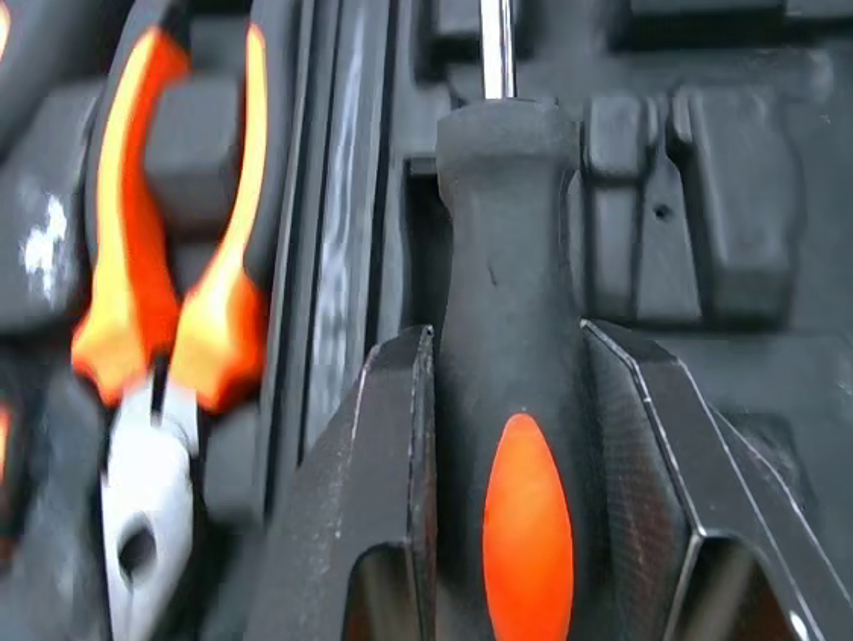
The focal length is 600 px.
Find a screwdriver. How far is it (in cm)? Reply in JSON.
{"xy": [521, 505], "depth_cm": 7.0}
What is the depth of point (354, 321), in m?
0.123
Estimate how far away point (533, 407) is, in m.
0.076
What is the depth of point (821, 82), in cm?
13.2
